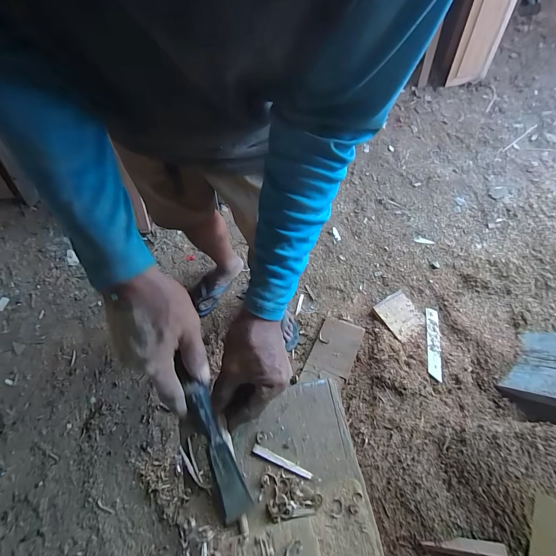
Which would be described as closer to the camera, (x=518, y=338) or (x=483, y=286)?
(x=518, y=338)

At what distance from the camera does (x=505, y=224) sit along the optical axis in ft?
4.197

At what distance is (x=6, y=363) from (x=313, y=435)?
1151 millimetres

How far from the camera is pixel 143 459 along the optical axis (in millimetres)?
898

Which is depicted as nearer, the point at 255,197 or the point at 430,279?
the point at 255,197

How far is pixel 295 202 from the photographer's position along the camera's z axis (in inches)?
12.37

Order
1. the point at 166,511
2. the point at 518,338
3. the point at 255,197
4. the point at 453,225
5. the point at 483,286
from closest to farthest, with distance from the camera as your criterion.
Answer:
1. the point at 255,197
2. the point at 166,511
3. the point at 518,338
4. the point at 483,286
5. the point at 453,225

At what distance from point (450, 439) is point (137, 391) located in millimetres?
936

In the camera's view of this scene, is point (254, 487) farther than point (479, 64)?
No

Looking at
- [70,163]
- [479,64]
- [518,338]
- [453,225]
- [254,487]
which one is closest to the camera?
[70,163]

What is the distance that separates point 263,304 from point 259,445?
17.4 centimetres

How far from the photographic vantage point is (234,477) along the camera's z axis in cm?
31.6

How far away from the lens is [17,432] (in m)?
0.911

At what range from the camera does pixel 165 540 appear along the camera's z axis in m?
0.840

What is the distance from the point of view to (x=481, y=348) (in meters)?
1.002

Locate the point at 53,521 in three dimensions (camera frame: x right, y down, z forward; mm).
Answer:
(-634, 688, 835)

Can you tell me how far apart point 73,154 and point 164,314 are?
15.8cm

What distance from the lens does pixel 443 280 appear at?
114.7cm

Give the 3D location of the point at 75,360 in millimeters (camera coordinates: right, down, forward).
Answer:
(-689, 281, 1002)

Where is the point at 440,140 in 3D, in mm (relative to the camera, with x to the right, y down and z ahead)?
(806, -682, 1461)

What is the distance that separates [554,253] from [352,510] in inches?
54.74

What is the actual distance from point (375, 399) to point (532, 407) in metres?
0.479

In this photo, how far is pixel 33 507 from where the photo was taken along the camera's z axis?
0.841 meters
